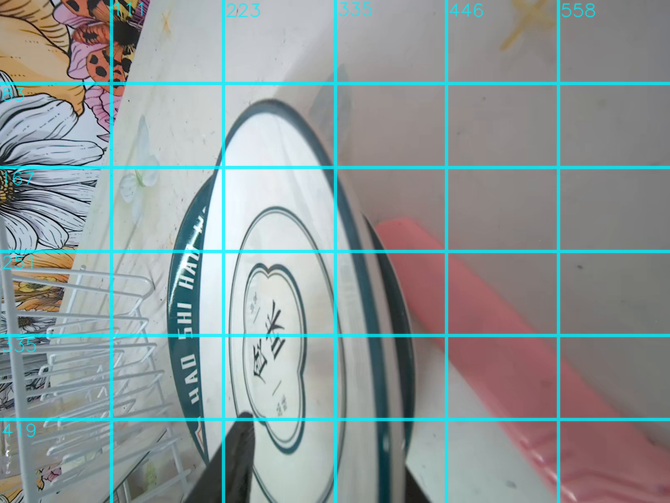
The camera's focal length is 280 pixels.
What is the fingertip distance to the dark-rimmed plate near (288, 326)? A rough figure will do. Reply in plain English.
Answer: Close to 0.05 meters.
